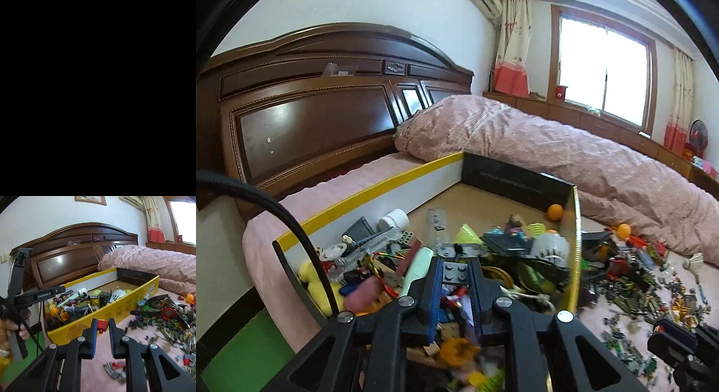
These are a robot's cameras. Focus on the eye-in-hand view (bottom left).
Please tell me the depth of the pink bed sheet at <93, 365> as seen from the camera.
170 mm.
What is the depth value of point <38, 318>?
911 mm.
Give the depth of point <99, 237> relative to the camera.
1105 mm.
